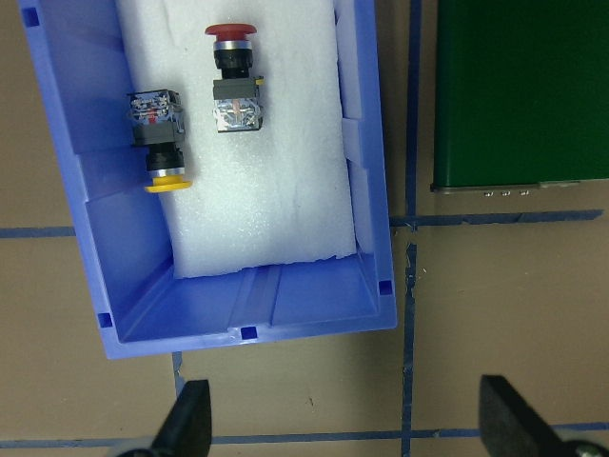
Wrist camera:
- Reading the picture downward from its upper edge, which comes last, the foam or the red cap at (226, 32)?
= the foam
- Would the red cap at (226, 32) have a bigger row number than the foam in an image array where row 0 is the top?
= no
